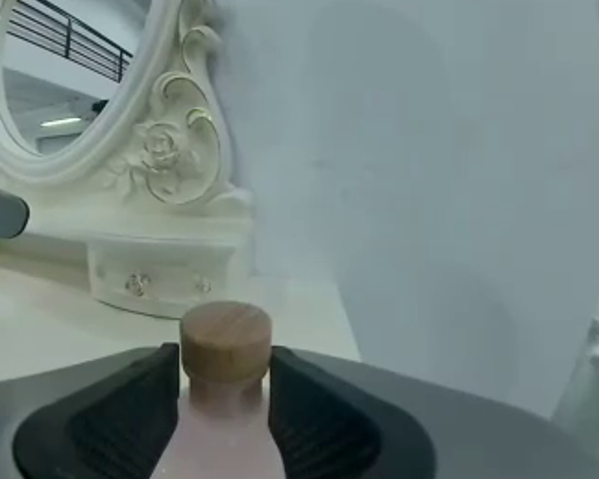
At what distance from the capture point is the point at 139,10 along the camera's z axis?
12.59 inches

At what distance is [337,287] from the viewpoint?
15.81 inches

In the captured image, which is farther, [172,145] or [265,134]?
[265,134]

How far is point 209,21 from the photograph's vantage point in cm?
31.1

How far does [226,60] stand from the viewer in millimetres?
344

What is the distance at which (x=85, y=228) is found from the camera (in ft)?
0.809

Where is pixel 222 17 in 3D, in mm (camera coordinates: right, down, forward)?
(-96, -326, 325)

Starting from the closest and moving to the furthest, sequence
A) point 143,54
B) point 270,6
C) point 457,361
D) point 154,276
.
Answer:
point 154,276 < point 143,54 < point 270,6 < point 457,361

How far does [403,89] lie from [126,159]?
407 mm

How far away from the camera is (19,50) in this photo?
1.064 feet

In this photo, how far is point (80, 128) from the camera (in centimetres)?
35.9

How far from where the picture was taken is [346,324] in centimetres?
31.0

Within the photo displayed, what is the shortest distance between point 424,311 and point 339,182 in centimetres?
22.8

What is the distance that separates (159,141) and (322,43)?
0.868ft

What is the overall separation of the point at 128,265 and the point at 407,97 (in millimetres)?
407

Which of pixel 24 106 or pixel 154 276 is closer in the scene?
pixel 154 276

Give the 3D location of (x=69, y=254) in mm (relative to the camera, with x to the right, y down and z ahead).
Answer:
(-356, 32, 343)

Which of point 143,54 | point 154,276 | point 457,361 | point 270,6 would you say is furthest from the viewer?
point 457,361

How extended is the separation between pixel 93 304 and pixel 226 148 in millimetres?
260

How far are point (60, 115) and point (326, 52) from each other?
48.4cm

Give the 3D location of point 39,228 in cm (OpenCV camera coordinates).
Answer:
(-30.8, -0.6, 24.3)

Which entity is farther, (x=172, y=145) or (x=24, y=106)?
(x=24, y=106)

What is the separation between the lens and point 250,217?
0.368 m
